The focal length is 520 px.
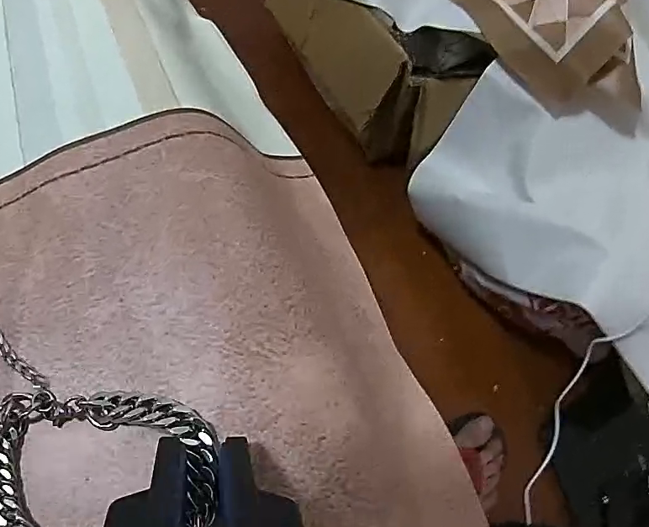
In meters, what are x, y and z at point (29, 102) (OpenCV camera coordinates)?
(-0.104, -0.063, 0.162)

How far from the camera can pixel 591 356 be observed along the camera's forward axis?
50.7 cm

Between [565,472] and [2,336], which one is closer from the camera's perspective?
[2,336]

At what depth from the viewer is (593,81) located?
18.22 inches

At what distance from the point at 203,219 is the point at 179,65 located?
71 millimetres

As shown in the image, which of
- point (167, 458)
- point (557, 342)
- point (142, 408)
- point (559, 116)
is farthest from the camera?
point (557, 342)

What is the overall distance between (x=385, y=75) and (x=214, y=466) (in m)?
0.505

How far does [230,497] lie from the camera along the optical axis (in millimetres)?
92

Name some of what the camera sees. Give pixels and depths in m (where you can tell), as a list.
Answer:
- thick silver chain bracelet (38, 474)
- pink cloth (164, 272): 0.140 m

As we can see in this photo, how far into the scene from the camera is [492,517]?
0.517 meters

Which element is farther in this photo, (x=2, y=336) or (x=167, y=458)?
(x=2, y=336)

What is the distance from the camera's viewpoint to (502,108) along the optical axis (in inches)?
20.38

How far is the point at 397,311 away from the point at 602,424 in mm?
306

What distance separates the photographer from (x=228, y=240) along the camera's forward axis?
0.147 m

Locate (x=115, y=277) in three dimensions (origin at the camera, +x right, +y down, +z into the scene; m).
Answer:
(-0.059, 0.003, 0.138)

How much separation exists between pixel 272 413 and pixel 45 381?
6.3 cm

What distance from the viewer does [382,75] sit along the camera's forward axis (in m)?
0.544

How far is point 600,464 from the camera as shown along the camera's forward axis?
1.784ft
